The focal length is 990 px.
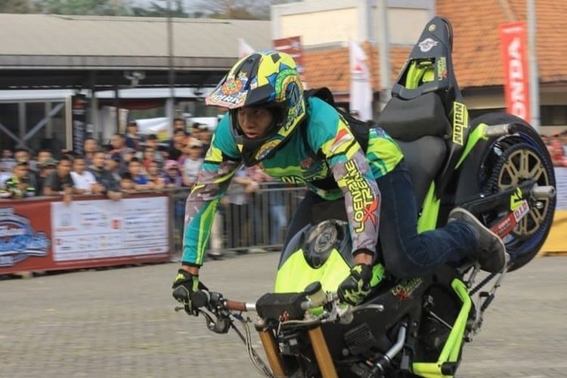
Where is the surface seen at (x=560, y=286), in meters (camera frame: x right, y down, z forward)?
(3.18, 1.12, 11.33)

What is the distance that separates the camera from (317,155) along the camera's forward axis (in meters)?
4.71

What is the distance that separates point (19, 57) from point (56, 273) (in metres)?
12.6

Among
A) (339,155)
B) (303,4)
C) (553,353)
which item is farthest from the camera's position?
(303,4)

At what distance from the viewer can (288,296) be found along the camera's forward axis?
4.45 meters

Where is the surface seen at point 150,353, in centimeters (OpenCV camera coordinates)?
(-106, 131, 784)

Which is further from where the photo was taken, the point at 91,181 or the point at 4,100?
the point at 4,100

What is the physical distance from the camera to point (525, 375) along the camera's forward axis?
676 cm

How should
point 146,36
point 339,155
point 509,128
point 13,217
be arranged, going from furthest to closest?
point 146,36 → point 13,217 → point 509,128 → point 339,155

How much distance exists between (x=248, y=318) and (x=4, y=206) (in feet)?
29.9

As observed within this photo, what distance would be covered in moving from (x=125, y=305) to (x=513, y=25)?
887cm

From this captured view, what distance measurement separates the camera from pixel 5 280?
43.8 feet

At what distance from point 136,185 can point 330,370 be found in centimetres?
1032

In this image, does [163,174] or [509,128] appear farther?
[163,174]

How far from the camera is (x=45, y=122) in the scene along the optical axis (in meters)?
27.7

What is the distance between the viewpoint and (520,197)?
5.79 meters

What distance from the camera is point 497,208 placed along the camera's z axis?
571cm

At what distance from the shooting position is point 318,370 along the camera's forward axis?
4621 mm

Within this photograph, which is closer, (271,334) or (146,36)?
(271,334)

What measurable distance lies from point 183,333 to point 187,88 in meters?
22.5

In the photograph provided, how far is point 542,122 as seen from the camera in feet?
87.7

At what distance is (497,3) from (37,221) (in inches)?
666

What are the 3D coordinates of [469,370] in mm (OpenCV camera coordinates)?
(1311, 1274, 6941)
